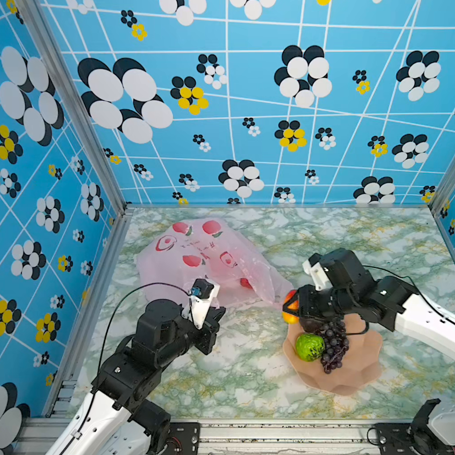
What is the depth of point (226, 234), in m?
0.958
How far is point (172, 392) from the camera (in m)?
0.824
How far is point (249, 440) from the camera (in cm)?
76.6
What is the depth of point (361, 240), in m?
1.131
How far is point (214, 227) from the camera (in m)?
0.970
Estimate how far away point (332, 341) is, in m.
0.843
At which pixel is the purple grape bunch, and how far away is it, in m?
(335, 352), 0.830 m
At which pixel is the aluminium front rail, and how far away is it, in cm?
(254, 453), 73.9 cm
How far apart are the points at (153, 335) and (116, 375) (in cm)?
8.3
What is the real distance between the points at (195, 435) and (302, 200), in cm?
84.5
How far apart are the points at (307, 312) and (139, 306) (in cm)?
55.6
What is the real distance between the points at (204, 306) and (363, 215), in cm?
77.9
